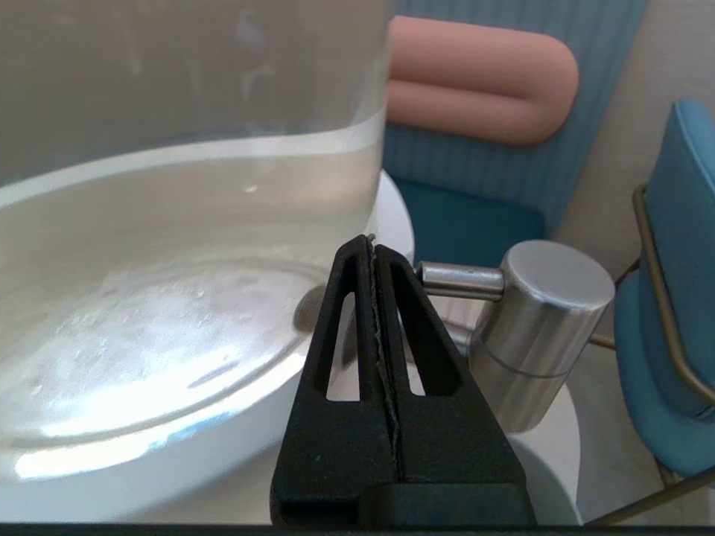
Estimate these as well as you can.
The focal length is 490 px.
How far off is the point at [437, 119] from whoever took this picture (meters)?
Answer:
Roughly 1.054 meters.
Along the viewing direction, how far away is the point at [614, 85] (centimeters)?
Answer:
It's roughly 93.5 centimeters from the lens.
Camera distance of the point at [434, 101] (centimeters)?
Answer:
That's 102.9 centimeters.
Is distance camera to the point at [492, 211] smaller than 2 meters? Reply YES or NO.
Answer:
YES
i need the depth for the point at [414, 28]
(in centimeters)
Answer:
96.6 centimeters from the camera.
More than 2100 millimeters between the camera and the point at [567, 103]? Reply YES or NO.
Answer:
NO
